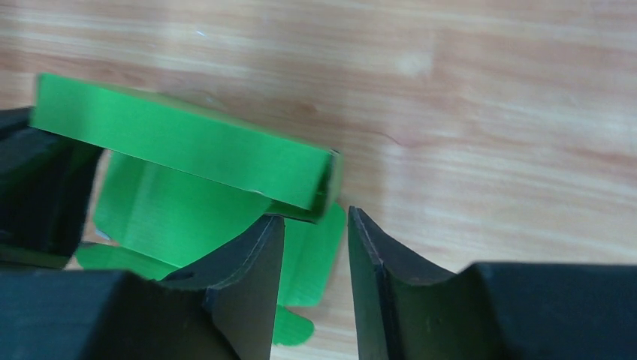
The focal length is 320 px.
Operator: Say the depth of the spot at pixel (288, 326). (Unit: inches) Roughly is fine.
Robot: 9
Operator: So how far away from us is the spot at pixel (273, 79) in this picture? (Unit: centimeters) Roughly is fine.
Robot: 20
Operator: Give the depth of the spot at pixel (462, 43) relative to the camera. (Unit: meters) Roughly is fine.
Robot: 0.18
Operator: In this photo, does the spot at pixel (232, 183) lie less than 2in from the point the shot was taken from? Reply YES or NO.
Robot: NO.
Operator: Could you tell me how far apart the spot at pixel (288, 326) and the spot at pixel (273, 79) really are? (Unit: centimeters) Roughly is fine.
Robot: 16
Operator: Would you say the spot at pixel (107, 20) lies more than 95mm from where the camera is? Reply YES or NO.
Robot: YES.
